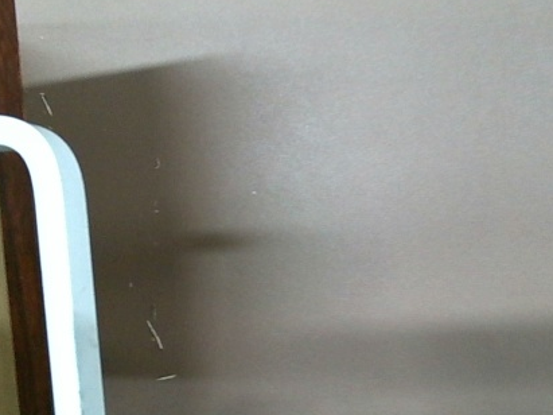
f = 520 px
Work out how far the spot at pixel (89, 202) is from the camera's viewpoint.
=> I'd say 29.0 centimetres.
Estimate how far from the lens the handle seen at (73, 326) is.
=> Depth: 12.3 centimetres.
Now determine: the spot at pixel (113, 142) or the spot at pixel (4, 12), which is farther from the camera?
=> The spot at pixel (113, 142).
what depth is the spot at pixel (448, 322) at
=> It's 25.4 centimetres away.
